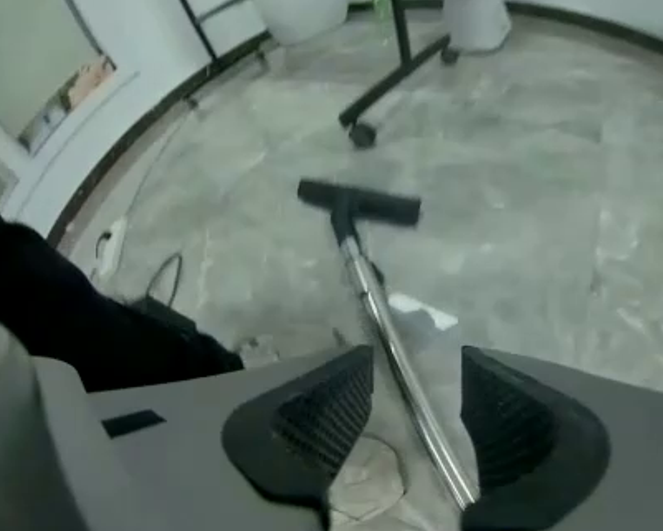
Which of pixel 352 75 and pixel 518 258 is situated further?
pixel 352 75

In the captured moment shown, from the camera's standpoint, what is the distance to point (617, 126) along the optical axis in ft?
0.98

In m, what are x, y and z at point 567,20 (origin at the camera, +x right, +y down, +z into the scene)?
(1.208, -1.365, 0.553)

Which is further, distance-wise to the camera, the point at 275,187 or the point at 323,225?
the point at 275,187

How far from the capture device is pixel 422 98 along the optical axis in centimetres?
59.3

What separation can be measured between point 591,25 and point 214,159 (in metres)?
2.02

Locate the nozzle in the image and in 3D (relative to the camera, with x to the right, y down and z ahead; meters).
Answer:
[359,200], at (0.050, -0.121, 0.462)

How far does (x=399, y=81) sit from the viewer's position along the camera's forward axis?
0.54m

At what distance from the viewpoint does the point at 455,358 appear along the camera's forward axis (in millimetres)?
314

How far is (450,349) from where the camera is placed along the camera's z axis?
1.052ft

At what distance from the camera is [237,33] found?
149.4cm

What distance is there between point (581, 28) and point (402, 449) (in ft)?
6.41

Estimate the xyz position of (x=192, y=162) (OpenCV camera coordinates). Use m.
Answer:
(-0.538, -0.356, 0.891)

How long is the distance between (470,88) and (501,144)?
0.29 metres

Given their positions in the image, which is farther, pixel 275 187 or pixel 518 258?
pixel 275 187

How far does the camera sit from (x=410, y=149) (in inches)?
20.11

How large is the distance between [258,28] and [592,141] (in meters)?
2.39

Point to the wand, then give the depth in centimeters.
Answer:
(389, 328), 34.0 centimeters

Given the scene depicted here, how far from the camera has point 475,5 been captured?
1.634 ft
